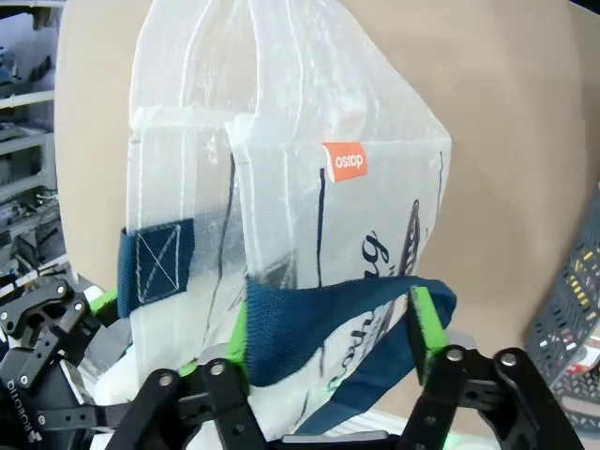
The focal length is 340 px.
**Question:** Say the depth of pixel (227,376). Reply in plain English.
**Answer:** The camera is 94 mm from pixel (227,376).

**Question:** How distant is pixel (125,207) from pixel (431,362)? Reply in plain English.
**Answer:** The distance is about 553 mm.

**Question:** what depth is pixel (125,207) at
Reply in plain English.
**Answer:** 525 mm.

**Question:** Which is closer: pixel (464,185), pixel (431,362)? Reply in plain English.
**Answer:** Looks like pixel (431,362).

